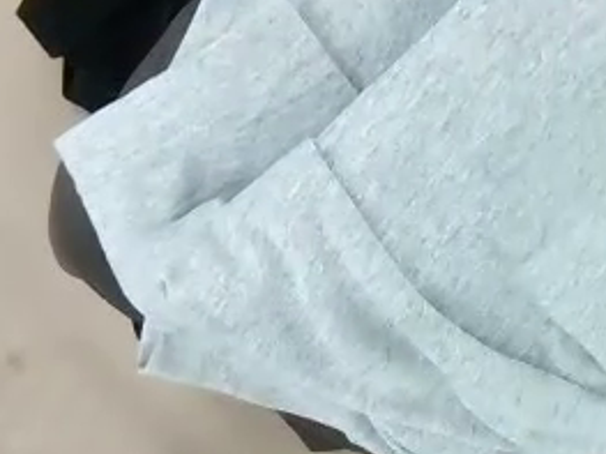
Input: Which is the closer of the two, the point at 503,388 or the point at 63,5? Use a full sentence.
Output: Between the point at 63,5 and the point at 503,388, the nearer to the camera turns out to be the point at 503,388.
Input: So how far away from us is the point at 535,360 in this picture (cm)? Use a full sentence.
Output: The point at 535,360 lies at roughly 25.1cm from the camera.
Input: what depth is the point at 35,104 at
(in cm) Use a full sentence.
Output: The estimated depth of the point at 35,104 from the camera is 42.3cm.
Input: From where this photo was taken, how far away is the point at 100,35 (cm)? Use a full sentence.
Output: The depth of the point at 100,35 is 34.3cm.
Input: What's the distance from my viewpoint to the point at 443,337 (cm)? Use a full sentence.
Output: The distance from the camera to the point at 443,337 comes out to 22.7cm.
